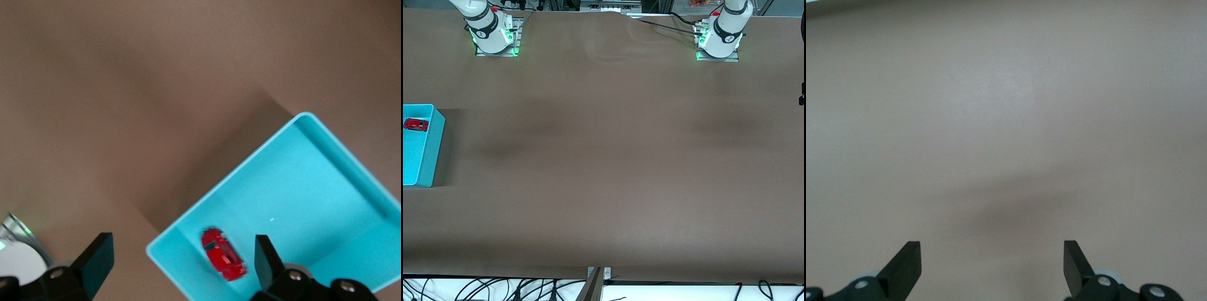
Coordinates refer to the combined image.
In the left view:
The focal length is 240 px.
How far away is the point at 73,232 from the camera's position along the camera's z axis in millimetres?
544

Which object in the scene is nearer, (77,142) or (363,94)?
(363,94)

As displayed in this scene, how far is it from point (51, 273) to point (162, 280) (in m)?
0.462

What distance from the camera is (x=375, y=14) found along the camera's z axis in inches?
13.18

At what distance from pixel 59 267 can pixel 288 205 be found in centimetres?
37.1

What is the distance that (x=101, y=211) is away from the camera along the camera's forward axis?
51.3cm

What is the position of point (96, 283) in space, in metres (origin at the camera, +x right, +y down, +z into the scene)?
(-0.055, 0.070, 0.127)

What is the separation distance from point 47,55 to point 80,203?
0.309 metres

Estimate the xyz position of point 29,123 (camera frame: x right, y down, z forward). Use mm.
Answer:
(-369, -60, 514)

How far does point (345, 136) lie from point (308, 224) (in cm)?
15.8

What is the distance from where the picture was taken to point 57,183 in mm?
528

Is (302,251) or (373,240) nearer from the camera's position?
(373,240)

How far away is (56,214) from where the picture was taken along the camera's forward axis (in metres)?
0.545

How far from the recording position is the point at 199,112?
1.382ft

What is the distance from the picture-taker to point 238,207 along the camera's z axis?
0.426 meters

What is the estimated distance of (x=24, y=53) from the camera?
0.483m

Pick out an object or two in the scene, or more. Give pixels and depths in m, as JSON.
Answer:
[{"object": "toy", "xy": [222, 252], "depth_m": 0.394}, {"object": "box", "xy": [338, 169], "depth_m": 0.383}]

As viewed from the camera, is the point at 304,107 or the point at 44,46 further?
the point at 44,46
